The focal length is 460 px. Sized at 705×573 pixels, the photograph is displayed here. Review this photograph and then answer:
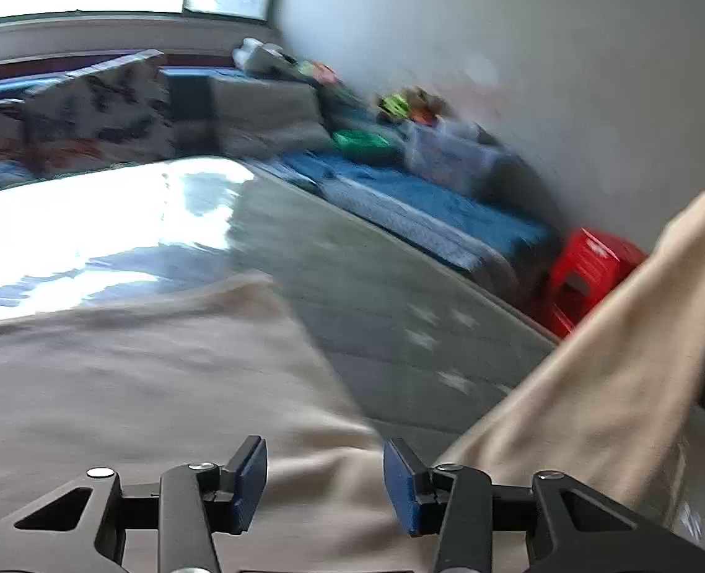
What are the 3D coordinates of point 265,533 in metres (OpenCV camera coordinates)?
(-0.035, 0.101, 0.168)

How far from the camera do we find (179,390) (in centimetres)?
23.1

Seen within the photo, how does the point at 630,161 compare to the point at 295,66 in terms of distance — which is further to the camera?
the point at 295,66

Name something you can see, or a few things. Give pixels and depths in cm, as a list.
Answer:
- grey quilted table (385, 285): 40.0 cm
- cream garment (75, 396): 20.7 cm

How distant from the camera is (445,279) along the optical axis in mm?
436

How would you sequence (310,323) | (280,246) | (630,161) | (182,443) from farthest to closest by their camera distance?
(630,161)
(280,246)
(310,323)
(182,443)

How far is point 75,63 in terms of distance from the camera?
1.810 m

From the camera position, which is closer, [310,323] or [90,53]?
[310,323]

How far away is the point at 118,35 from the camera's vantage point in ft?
6.984

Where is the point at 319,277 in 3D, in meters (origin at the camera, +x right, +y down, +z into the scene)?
(-0.028, -0.008, 0.390)

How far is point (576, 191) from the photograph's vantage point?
188.0 centimetres

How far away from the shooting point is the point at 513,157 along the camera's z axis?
2053 millimetres

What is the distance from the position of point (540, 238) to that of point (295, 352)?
5.393 feet

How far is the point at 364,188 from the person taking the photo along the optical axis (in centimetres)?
176.6

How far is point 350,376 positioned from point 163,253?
20.4 cm

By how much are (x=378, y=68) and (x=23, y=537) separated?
274.4cm

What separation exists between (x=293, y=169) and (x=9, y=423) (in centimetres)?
180.9

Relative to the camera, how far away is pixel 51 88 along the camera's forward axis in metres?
1.386
